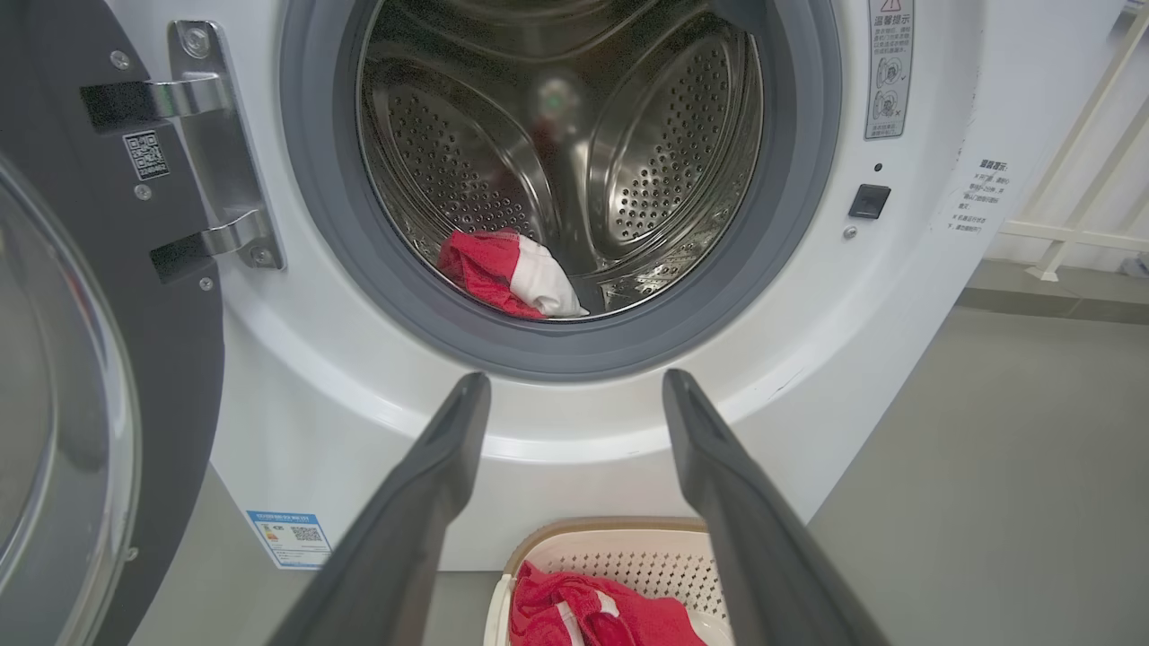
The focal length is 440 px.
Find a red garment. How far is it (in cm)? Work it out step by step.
Position in the image: (480, 254)
Edges: (484, 300), (516, 233)
Apparent span = sqrt((516 - 484)^2 + (300 - 233)^2) = 74 px
True span ≈ 6.8 cm
Depth = focal length * true span / apparent span = 440 * 6.8 / 74 = 40.4 cm
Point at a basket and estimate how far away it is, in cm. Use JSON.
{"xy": [648, 553], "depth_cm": 48.0}
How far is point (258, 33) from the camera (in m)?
0.229
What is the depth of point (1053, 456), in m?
0.814
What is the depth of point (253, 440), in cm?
37.6
